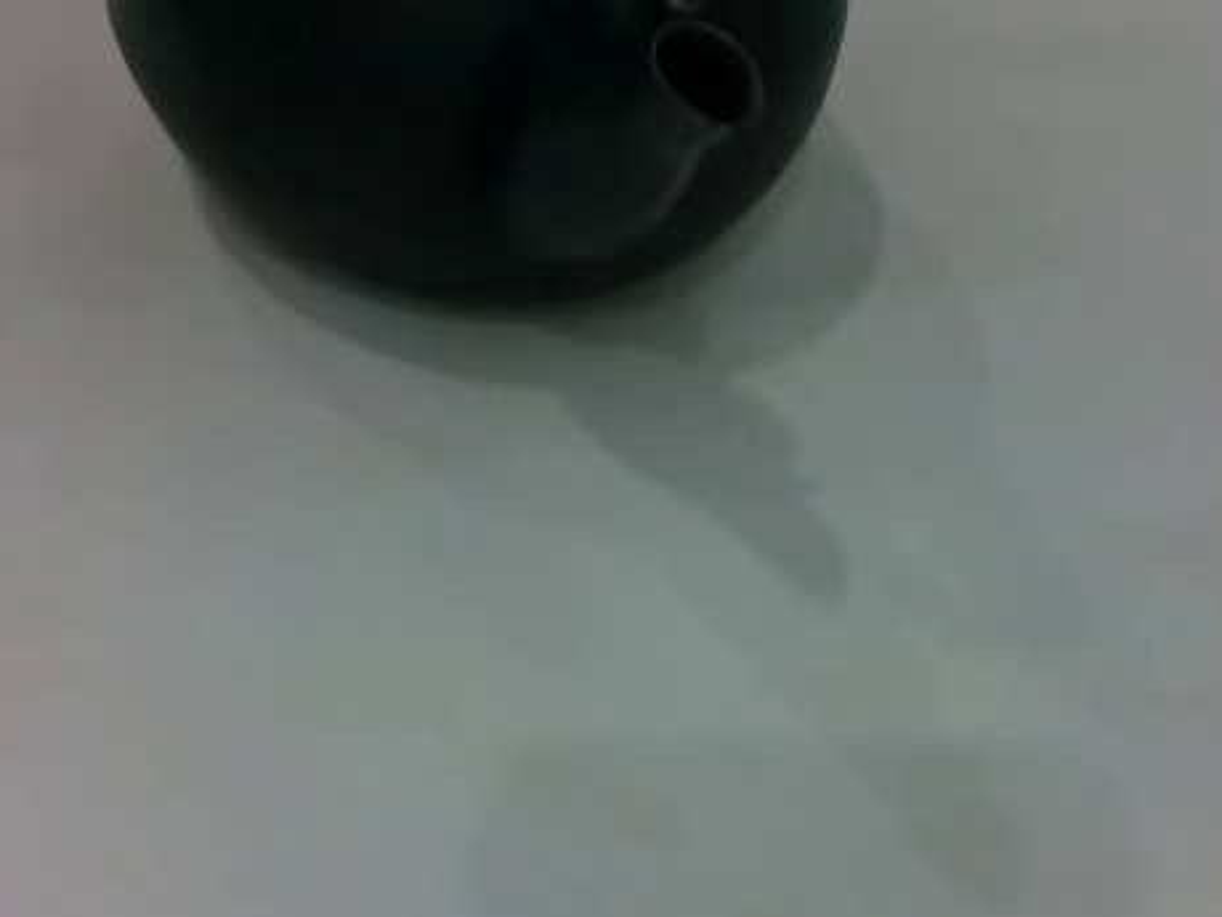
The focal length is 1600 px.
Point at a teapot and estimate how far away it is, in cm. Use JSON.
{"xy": [492, 152], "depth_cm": 24.6}
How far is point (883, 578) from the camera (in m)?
0.272
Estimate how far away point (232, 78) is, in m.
0.256
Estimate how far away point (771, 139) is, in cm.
27.6
